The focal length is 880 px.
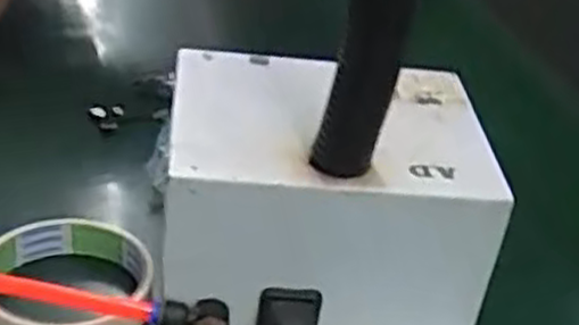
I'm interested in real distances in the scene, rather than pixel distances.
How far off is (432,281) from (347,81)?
107 mm

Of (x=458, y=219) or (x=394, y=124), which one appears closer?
(x=458, y=219)

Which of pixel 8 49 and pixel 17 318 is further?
pixel 8 49

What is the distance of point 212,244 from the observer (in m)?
0.389

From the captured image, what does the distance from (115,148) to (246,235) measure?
0.229 metres

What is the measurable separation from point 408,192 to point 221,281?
96mm

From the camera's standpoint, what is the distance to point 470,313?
16.14 inches

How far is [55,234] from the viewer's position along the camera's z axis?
1.548 feet

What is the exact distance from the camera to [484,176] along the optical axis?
38.5 centimetres

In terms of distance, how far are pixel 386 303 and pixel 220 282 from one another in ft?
0.260

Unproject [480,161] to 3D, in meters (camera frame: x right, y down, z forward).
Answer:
(0.086, 0.000, 0.392)

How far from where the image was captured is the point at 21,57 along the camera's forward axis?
69.8 cm

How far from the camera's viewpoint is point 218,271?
1.309 feet

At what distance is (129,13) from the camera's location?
0.808m

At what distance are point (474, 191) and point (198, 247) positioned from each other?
125 millimetres

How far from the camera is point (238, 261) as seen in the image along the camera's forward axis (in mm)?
397

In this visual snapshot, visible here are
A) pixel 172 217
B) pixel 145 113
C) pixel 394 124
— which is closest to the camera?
pixel 172 217

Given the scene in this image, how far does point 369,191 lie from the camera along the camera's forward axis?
37.8cm

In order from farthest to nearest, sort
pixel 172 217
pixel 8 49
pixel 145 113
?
pixel 8 49 > pixel 145 113 > pixel 172 217

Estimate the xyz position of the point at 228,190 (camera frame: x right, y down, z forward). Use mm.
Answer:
(-26, 12, 371)

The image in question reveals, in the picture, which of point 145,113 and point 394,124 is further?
point 145,113

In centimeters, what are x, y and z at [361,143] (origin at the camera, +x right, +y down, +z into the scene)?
(3.1, -0.8, 37.4)

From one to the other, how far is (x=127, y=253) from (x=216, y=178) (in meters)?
0.126
